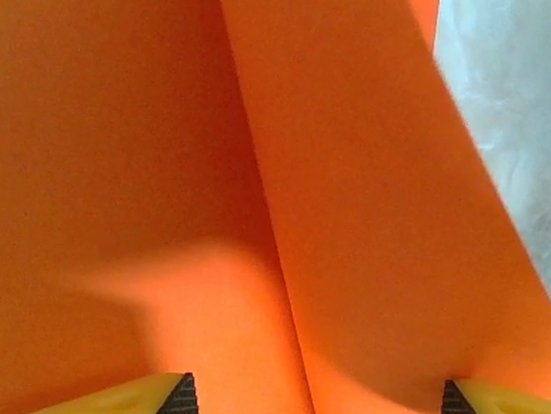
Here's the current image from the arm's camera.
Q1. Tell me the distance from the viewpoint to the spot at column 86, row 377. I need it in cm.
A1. About 9.2 cm.

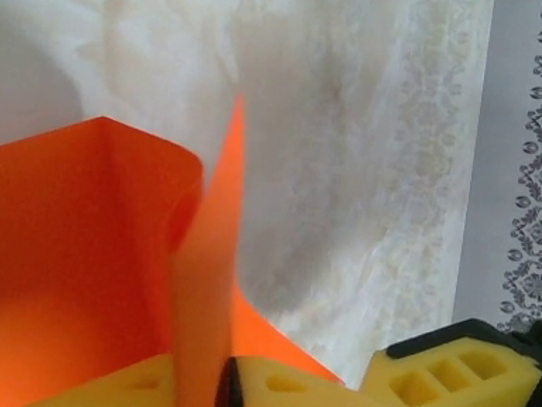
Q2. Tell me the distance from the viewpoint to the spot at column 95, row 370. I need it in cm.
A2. About 12.6 cm.

